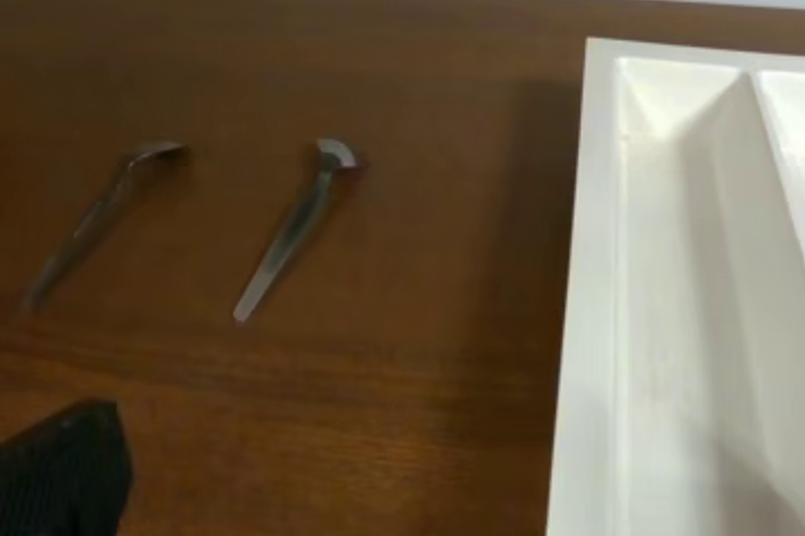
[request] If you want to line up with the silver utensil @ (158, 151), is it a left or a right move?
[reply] left
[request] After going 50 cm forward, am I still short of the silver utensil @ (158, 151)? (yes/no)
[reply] no
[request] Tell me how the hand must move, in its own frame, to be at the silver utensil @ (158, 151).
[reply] 18.4 cm to the left, 9.8 cm down and 30.9 cm forward
